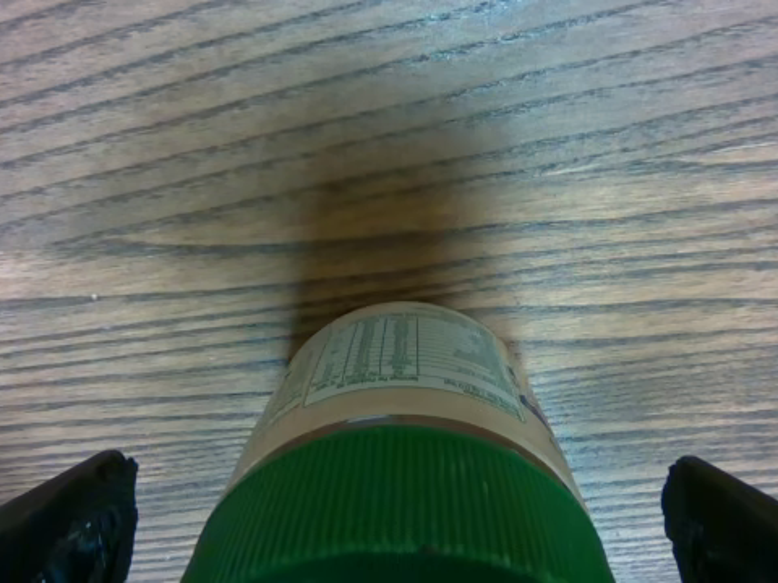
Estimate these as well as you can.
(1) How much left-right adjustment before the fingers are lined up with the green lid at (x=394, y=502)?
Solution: 2mm left
